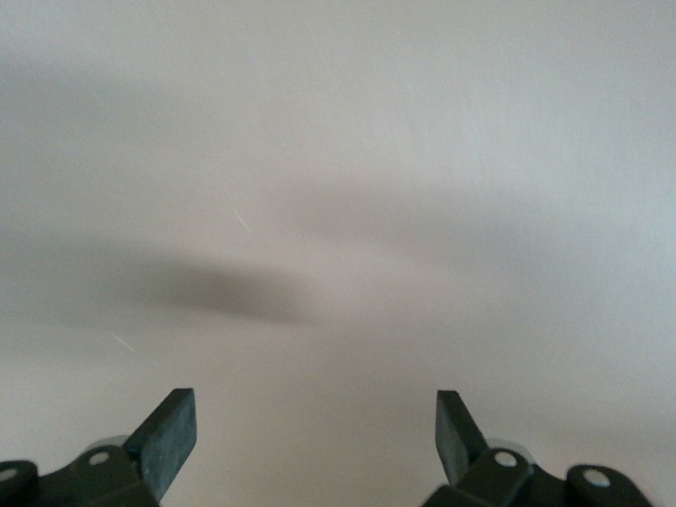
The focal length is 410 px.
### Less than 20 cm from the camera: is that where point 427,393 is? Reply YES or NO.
NO

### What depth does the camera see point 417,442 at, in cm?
Roughly 29.1 cm

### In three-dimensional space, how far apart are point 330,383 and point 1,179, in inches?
Roughly 8.0 in

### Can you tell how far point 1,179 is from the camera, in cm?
Roughly 18.8 cm

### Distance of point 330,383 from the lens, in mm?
Roughly 260 mm

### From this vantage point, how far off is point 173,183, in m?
Roughly 0.203 m

